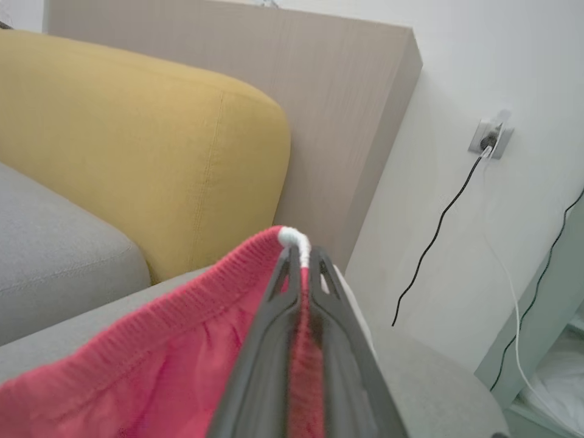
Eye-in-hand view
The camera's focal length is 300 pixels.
### Find the depth of pixel (385,106).
671 millimetres

### Say the depth of pixel (452,120).
838 millimetres

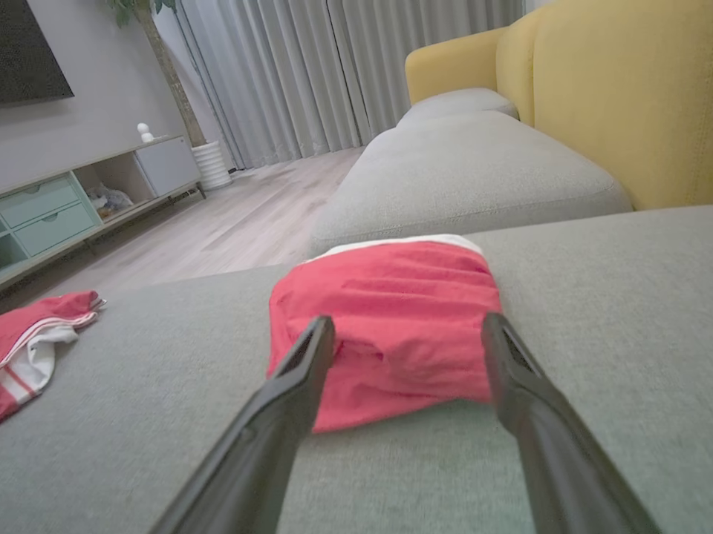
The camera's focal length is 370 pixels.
### Find the depth of pixel (210,188).
3429 millimetres

### Say the depth of pixel (478,62).
2422 millimetres

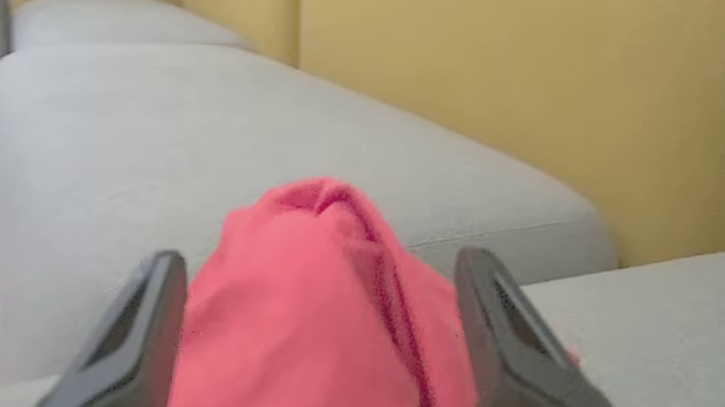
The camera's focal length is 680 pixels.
### Find the depth of the yellow backrest at (624,47).
747 millimetres

### Say the depth of pixel (696,103).
683 millimetres

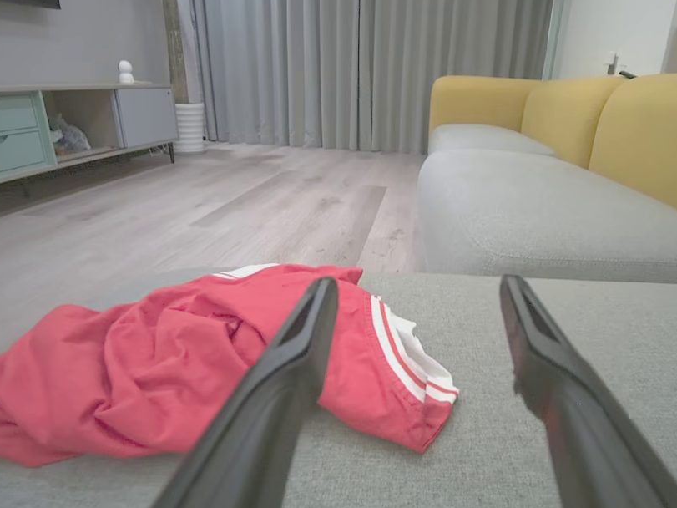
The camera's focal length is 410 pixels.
### Find the depth of the garment at (158,363).
281 millimetres

### Say the depth of pixel (22,408).
248 millimetres

